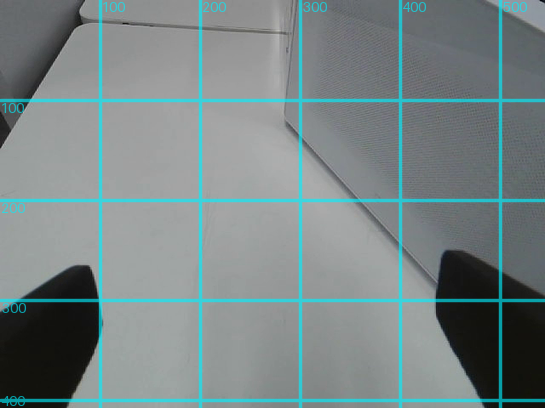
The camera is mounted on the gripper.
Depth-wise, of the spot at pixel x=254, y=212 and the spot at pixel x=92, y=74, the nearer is the spot at pixel x=254, y=212.
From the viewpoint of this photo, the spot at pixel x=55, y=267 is 0.395m away.
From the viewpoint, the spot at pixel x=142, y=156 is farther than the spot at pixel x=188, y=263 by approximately 0.094m.
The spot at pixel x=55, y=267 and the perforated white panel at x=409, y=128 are 0.342m apart.
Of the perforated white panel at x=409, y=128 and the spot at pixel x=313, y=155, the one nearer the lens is the perforated white panel at x=409, y=128.
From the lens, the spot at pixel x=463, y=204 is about 0.330m away.
